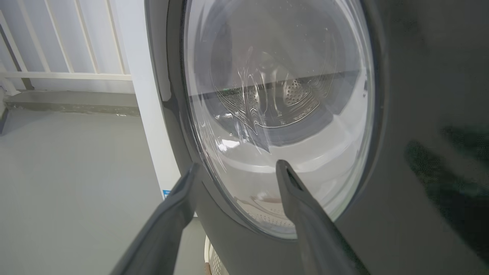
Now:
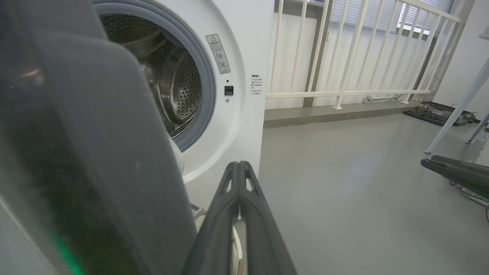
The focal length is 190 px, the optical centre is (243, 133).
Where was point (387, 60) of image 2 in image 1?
out of view
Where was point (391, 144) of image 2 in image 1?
out of view
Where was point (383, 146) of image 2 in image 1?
out of view
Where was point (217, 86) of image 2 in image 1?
[361, 77]
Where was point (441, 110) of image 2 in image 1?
out of view
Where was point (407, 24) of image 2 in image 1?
out of view
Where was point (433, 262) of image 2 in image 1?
out of view
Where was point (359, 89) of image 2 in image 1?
out of view
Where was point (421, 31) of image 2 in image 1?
out of view
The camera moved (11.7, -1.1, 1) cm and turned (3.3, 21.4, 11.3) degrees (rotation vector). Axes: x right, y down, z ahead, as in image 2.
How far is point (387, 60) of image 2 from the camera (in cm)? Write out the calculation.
Same point in image 1: out of view, so can't triangulate
Depth: about 162.9 cm
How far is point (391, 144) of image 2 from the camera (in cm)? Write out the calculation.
Same point in image 1: out of view, so can't triangulate
Depth: about 122.0 cm
